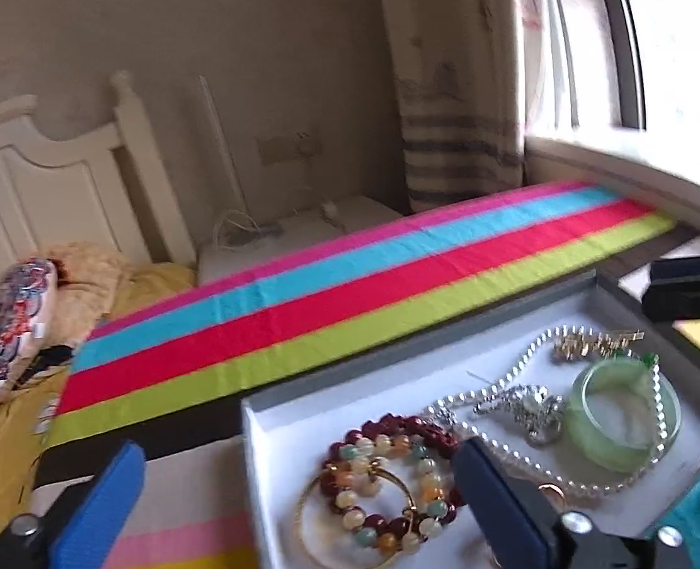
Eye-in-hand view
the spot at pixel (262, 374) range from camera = 28.9 centimeters.
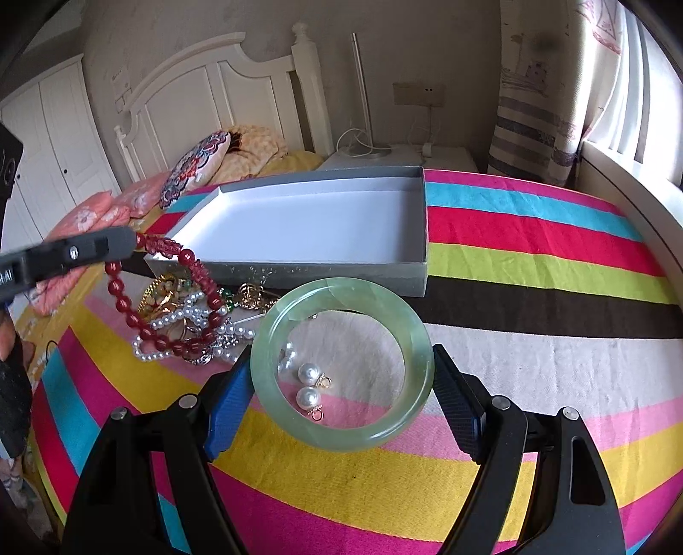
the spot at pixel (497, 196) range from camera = 26.8 centimeters.
